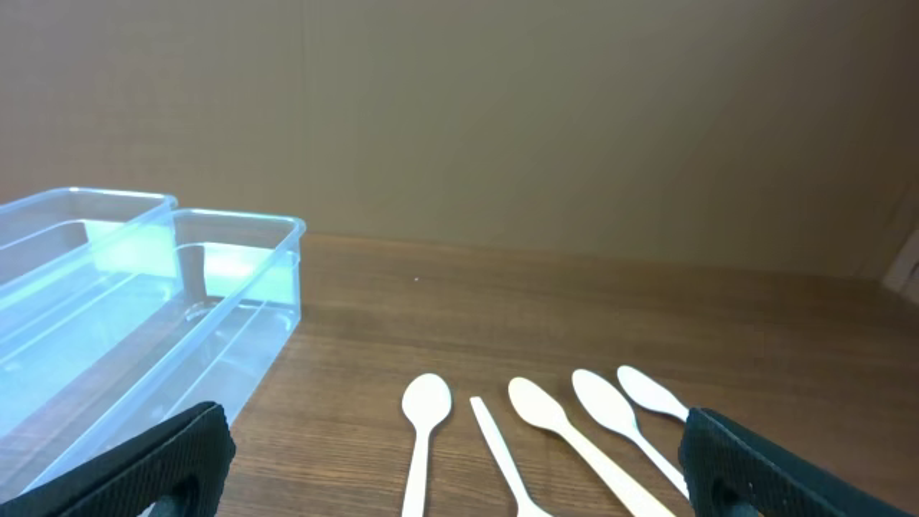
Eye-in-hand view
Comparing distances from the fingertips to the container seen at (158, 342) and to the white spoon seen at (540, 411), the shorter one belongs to the white spoon.
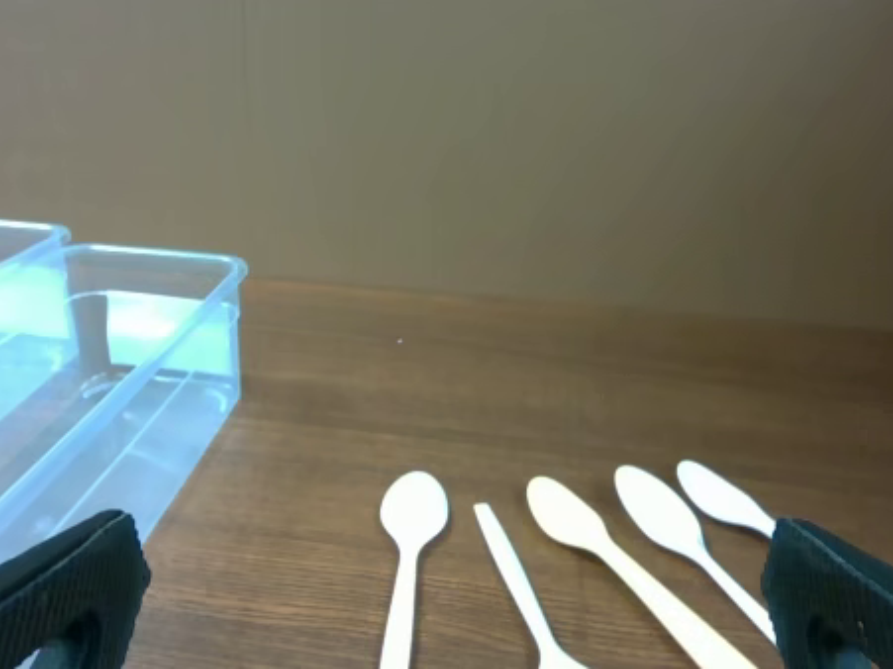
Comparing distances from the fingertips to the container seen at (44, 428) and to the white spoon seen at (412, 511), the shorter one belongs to the white spoon.
